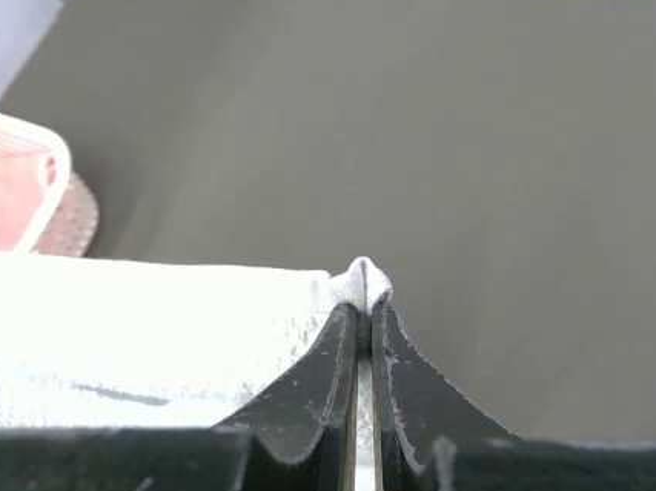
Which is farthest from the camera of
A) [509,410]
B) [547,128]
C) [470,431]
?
[547,128]

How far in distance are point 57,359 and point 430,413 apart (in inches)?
5.46

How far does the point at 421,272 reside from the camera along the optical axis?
0.494 meters

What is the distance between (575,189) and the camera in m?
0.483

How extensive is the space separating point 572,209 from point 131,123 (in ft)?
1.565

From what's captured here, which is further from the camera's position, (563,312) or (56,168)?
(56,168)

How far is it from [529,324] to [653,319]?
8.9 centimetres

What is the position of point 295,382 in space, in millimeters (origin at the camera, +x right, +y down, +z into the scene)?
(-5, 21, 95)

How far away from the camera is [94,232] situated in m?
0.618

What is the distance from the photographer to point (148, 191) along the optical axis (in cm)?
62.8

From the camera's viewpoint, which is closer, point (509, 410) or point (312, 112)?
point (509, 410)

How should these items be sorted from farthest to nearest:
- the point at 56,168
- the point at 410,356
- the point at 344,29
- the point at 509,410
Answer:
1. the point at 344,29
2. the point at 56,168
3. the point at 509,410
4. the point at 410,356

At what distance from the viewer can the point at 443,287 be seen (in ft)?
1.581

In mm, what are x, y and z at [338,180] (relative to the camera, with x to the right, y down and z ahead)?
(11, -61, 561)

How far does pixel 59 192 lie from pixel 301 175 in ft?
0.698

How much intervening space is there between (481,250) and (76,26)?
623 mm

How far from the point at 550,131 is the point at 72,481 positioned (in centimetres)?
53.8

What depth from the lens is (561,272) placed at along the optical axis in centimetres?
45.6

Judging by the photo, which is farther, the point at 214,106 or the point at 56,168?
the point at 214,106

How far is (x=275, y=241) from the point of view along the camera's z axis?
552 millimetres

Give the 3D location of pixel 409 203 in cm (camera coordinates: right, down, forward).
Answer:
(7.2, -3.7, 52.7)

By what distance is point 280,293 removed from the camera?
164 millimetres

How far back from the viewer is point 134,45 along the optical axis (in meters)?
0.747
